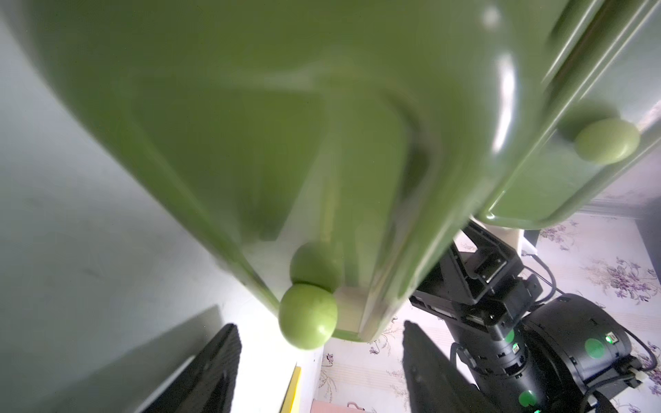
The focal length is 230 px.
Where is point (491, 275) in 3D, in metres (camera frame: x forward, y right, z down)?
(0.181, 0.129, 0.053)

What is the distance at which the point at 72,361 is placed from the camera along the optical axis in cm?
4.4

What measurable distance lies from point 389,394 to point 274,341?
585 mm

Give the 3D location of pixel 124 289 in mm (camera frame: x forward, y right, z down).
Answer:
(53, -47, 18)

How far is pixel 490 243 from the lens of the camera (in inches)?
7.84

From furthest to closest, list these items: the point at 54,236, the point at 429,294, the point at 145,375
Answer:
the point at 429,294 > the point at 145,375 > the point at 54,236

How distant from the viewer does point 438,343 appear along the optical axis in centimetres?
63.4

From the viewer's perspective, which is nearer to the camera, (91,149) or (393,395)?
(91,149)

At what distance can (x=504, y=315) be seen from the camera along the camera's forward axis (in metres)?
0.176

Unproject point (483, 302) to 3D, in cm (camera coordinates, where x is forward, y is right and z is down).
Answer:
(18.5, 12.5, 7.4)

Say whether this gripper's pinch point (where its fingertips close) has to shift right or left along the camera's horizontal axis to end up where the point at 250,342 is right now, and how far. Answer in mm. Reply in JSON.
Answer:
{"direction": "left", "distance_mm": 42}

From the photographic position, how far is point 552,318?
0.721 feet

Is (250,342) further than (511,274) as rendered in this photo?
No

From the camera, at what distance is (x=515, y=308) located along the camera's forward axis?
180 millimetres

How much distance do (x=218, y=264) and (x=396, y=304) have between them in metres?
0.071

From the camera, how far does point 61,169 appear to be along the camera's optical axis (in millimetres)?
40

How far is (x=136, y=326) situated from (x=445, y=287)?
213 millimetres

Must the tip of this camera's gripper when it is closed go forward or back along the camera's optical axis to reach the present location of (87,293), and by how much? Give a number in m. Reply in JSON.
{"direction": "back", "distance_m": 0.050}

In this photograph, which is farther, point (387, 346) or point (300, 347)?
point (387, 346)

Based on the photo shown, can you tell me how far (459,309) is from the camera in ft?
0.629

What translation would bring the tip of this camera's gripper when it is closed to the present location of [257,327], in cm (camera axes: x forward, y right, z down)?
(3.8, -4.0, 1.6)

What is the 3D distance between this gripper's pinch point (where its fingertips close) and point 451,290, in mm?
142

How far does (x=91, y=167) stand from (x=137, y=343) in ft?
0.137

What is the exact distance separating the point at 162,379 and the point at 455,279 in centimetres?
19.4

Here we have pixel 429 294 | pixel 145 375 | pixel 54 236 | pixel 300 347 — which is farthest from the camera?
pixel 429 294

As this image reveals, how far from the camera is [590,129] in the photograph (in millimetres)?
120
